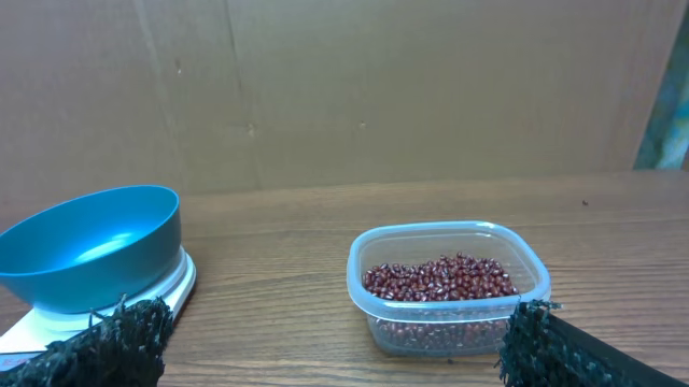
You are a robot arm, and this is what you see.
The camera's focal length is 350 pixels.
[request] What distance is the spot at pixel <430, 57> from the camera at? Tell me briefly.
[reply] 54.1 centimetres.
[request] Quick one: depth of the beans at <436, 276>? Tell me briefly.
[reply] Approximately 32.1 centimetres.
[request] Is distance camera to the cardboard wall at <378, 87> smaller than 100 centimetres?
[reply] Yes.
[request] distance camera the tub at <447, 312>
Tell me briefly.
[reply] About 25.0 centimetres from the camera.
